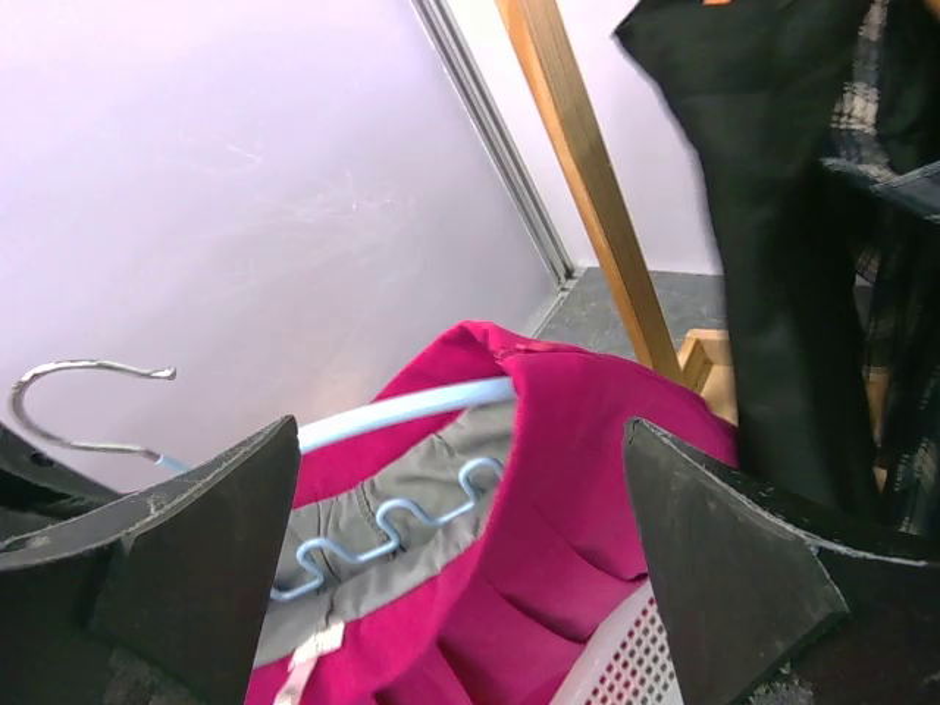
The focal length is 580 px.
Input: Along the line the hand is pointing, how far ahead of the fingertips does the magenta waistband @ [588, 441] lie? Roughly is fine.
Output: 5 centimetres.
Input: how far sideways is the magenta waistband @ [588, 441] from the tool tip
Roughly is fine.
Output: Right: 5 centimetres.
